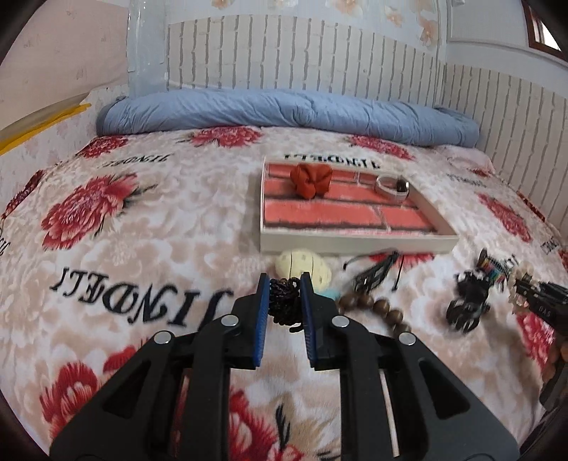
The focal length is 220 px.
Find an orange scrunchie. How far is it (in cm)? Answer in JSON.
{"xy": [312, 179], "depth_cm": 35.8}
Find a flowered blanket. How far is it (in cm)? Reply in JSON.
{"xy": [135, 237], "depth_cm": 26.6}
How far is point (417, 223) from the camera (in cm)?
35.8
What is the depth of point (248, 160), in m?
0.51
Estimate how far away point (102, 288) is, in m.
0.19
